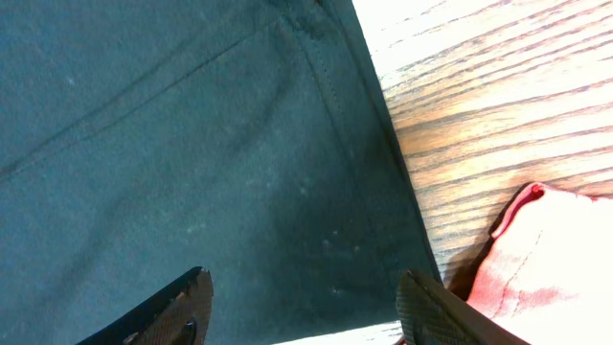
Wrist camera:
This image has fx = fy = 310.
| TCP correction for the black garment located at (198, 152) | left: 2.0 inches, up: 0.6 inches |
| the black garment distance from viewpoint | 6.0 inches |
